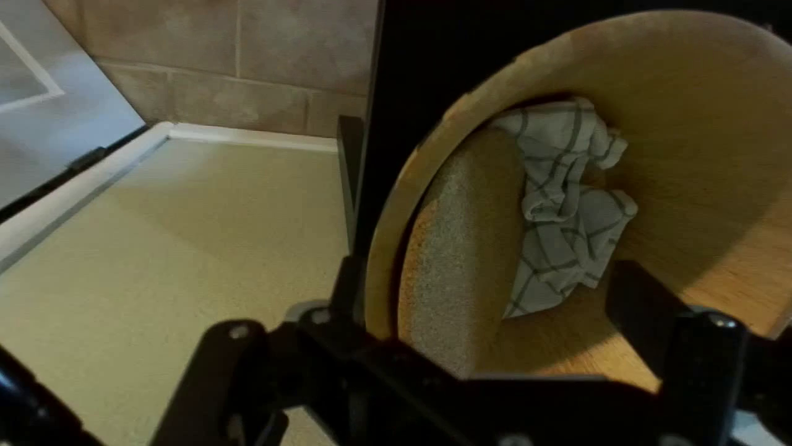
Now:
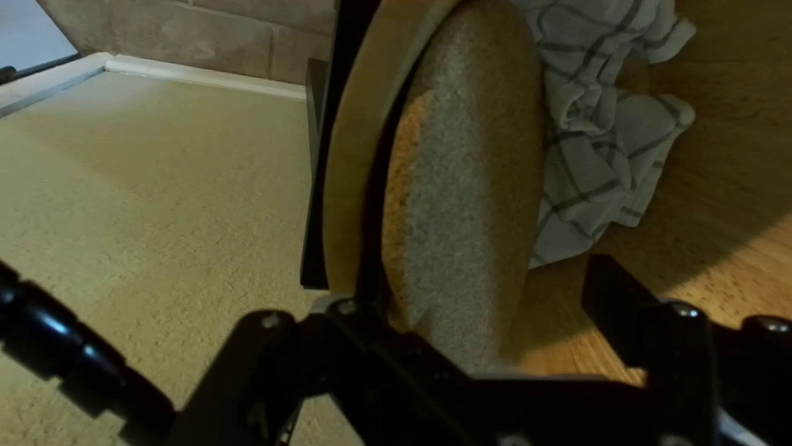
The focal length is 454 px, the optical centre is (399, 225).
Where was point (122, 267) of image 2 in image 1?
[211, 322]
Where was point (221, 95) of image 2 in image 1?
[266, 154]
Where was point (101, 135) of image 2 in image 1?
[176, 204]
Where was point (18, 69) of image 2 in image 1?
[105, 147]
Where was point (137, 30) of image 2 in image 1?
[193, 101]
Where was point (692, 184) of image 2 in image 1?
[645, 251]
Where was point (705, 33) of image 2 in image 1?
[640, 145]
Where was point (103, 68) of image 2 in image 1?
[167, 137]
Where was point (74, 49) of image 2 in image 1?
[142, 121]
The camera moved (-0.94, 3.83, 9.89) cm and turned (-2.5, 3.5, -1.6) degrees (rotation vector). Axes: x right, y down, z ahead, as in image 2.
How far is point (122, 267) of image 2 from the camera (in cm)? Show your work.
Same point in image 1: (211, 322)
Lens distortion: small
Without the rotation = (211, 322) rotated by (2.5, -3.5, 1.6) degrees = (177, 298)
Shift in x = 177 - 122 = 55 px
Pixels from centre = 177 - 399 = -222 px
Depth = (focal length × move right - pixels from centre × move ahead) / shift = (454 × (-0.94) - (-222) × 9.89) / 55 = (-426.76 - (-2195.58)) / 55 = 1768.82 / 55 = 32.2 cm
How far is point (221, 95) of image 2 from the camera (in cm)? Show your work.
Same point in image 1: (266, 154)
Lens distortion: small
Without the rotation = (266, 154) rotated by (2.5, -3.5, 1.6) degrees = (236, 128)
Shift in y = 128 - 95 = 33 px
Pixels from centre = 128 - 225 = -97 px
Depth = (focal length × move down - pixels from centre × move ahead) / shift = (454 × 3.83 - (-97) × 9.89) / 33 = (1738.82 - (-959.33)) / 33 = 2698.15 / 33 = 81.8 cm
